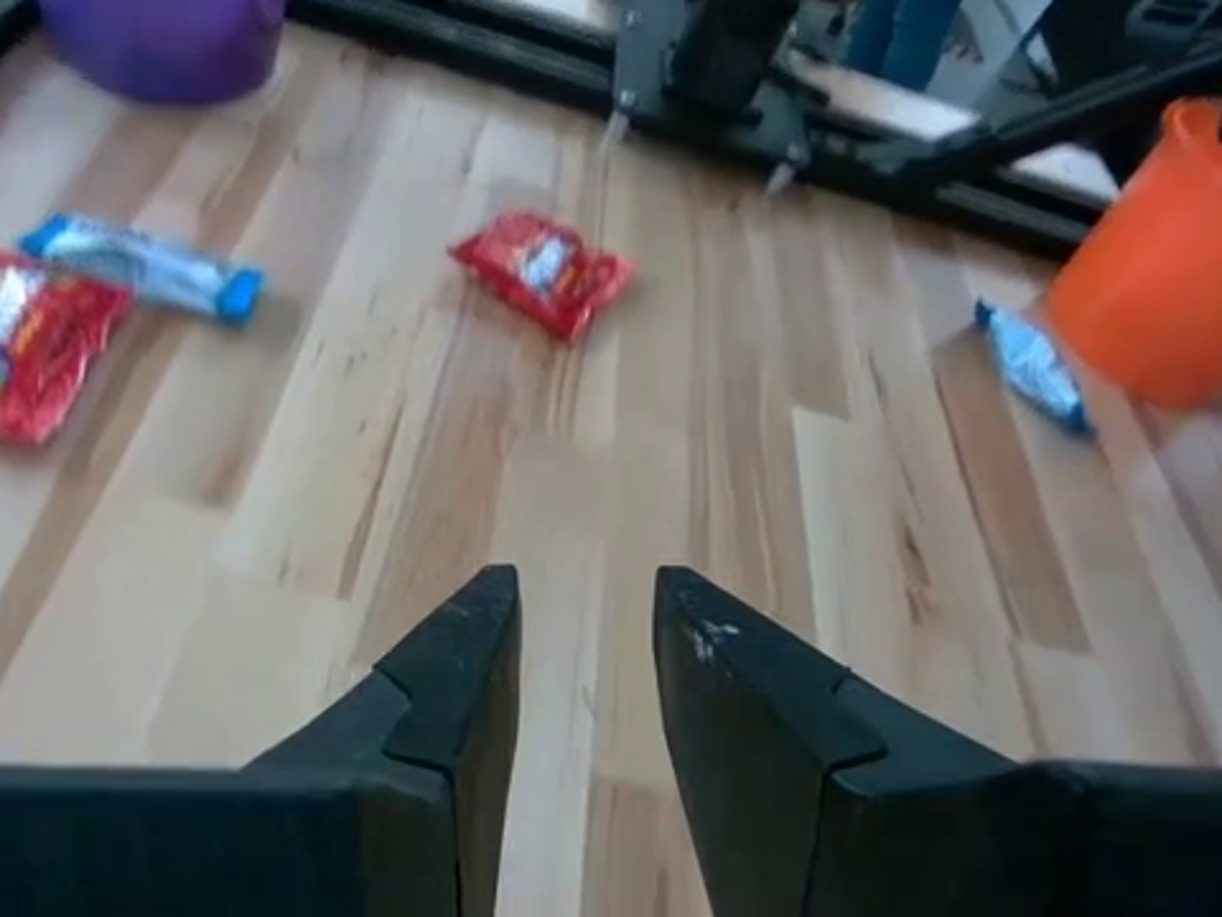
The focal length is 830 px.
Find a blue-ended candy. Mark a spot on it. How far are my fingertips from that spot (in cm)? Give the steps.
Where the fingertips would meet: at (596, 610), depth ≈ 11.0 cm
Blue-ended candy: at (1037, 373), depth ≈ 43.9 cm
Ahead = object depth - fingertip depth = 43.9 - 11.0 = 32.9 cm
Right of the fingertips ≈ 26.8 cm
Down from the fingertips ≈ -6.9 cm
Distance = √(ahead² + right² + down²) = √(32.9² + 26.8² + (-6.9)²) = 43.0 cm
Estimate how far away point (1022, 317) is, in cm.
49.8
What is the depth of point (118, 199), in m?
0.362
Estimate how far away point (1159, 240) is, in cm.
43.5
